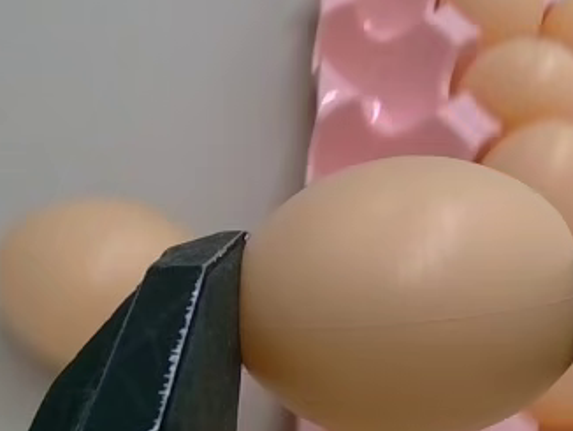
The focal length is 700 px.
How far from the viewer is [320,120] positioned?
0.194 metres

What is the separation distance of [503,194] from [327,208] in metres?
0.024

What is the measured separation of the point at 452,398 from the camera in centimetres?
8.6

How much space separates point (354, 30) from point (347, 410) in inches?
6.56

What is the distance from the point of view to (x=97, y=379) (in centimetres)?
6.7

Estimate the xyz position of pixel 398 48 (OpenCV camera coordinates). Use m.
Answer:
(0.038, -0.057, 0.236)

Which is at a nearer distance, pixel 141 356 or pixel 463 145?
pixel 141 356

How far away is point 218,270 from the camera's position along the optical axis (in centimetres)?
8.7

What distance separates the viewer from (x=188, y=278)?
0.266ft

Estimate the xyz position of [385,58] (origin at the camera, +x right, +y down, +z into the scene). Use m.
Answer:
(0.034, -0.054, 0.237)

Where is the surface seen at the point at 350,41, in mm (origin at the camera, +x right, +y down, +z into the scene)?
(22, -58, 231)

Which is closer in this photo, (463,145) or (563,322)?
(563,322)

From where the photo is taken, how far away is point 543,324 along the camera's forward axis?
86 millimetres

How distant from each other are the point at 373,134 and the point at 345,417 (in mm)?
129

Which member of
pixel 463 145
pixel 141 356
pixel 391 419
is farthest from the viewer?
pixel 463 145

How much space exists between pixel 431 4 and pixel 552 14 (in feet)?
0.159

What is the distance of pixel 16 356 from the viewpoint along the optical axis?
0.543ft

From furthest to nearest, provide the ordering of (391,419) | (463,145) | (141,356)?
(463,145)
(391,419)
(141,356)

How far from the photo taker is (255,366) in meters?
0.096

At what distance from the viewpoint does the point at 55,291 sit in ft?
0.487

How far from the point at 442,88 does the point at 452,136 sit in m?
0.030
